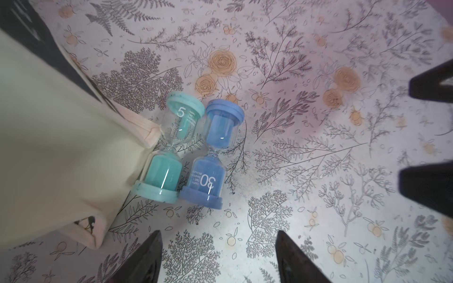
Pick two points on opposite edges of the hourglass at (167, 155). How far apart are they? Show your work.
True size ≈ 10.0 cm
Opposite edges: (153, 199), (188, 94)
Apparent size = √((188 − 153)² + (199 − 94)²) = 111 px
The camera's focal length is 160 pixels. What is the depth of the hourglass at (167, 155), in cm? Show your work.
Distance from the camera = focal length × true size / apparent size = 160 × 10.0 / 111 = 14.4 cm
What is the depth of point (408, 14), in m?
0.263
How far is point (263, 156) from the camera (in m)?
0.192
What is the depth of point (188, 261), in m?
0.161
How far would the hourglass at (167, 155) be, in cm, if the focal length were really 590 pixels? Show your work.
Distance from the camera = focal length × true size / apparent size = 590 × 10.0 / 111 = 53.2 cm
